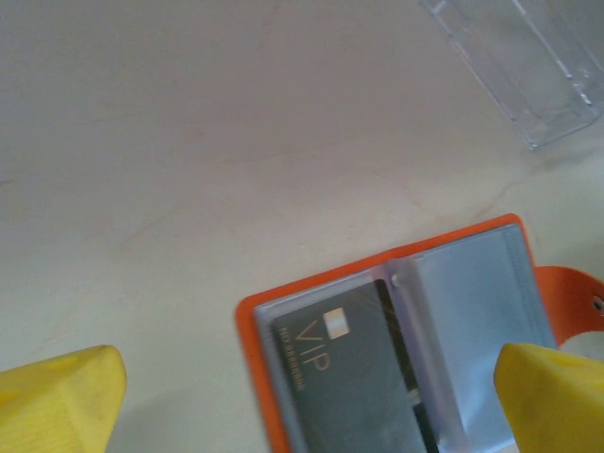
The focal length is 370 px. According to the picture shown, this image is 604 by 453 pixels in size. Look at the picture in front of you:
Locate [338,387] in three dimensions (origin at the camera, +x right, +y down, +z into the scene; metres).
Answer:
(0.015, 0.068, 0.156)

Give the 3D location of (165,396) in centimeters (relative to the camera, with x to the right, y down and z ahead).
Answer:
(-5.1, 6.4, 13.7)

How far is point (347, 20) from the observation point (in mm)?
187

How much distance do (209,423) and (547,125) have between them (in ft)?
0.800

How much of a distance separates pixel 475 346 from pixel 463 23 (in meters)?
0.179

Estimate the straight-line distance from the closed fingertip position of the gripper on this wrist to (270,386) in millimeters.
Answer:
64

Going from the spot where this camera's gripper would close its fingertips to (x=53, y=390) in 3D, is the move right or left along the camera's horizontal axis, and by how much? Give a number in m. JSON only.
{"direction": "left", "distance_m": 0.049}

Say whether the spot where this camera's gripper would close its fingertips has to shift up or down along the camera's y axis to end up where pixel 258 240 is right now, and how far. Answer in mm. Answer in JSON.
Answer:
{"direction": "up", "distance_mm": 29}

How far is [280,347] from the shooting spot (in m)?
0.150

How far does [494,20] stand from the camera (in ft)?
0.726

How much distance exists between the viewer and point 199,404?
14.0cm

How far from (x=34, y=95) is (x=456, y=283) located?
0.640ft

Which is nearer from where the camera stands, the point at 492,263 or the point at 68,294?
the point at 68,294

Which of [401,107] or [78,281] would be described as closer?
[78,281]

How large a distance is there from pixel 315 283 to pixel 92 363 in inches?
3.76

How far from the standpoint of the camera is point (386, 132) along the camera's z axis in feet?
0.607

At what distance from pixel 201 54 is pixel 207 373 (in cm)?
13.3

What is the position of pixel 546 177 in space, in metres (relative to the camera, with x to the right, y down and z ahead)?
(0.144, -0.028, 0.217)

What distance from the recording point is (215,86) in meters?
0.160

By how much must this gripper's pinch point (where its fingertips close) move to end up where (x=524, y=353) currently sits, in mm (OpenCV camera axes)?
(48, -6, -11)

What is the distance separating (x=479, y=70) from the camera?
0.212 meters

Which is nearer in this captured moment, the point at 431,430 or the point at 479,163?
the point at 431,430

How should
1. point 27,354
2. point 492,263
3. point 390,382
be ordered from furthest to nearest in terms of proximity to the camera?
1. point 492,263
2. point 390,382
3. point 27,354

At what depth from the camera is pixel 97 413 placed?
0.084 m

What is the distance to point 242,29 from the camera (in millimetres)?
168

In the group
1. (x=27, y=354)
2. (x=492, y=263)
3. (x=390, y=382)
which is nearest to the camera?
(x=27, y=354)

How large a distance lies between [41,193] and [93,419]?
89mm
